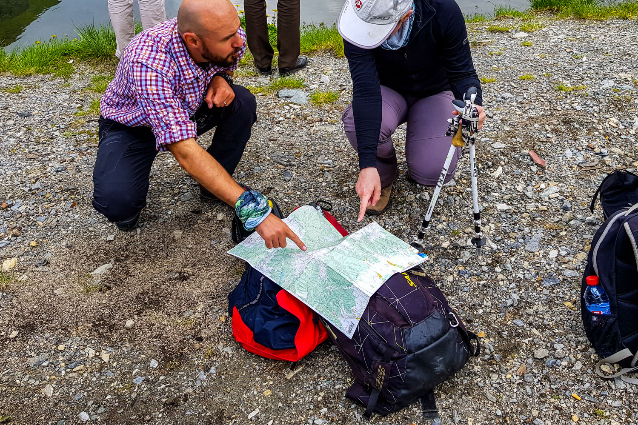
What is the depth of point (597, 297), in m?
2.637
